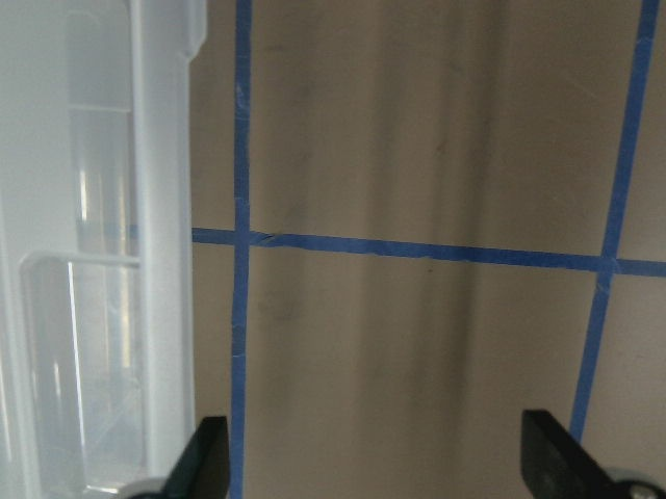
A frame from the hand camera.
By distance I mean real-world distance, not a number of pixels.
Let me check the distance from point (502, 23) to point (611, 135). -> around 94 mm
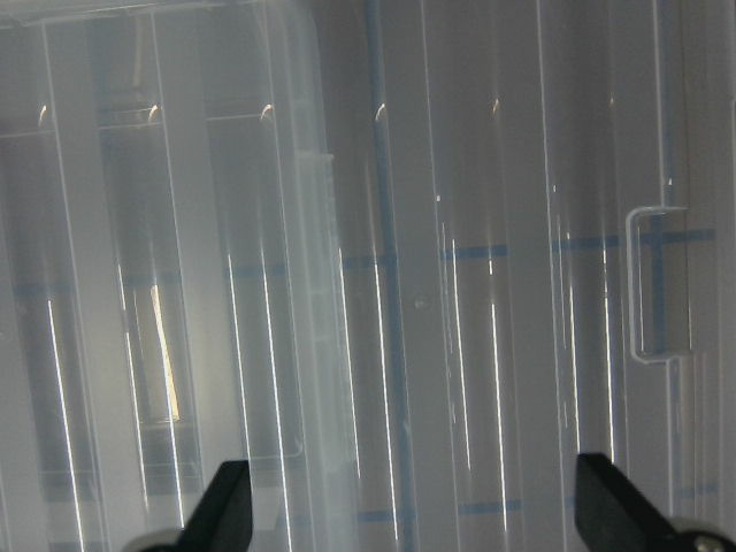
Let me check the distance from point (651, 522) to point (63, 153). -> around 504 mm
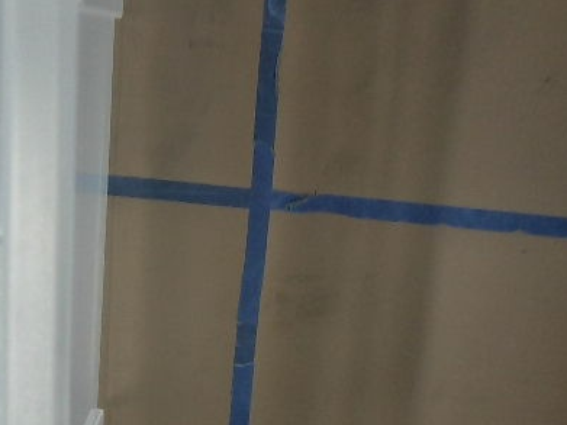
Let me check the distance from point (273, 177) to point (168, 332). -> around 92 mm
